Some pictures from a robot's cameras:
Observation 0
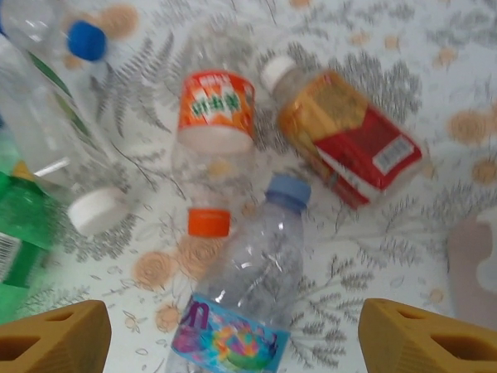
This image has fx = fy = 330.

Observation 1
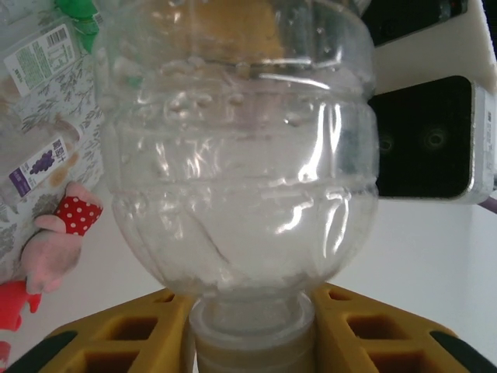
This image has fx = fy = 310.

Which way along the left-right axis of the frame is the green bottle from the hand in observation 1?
left

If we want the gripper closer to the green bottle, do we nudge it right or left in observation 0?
left

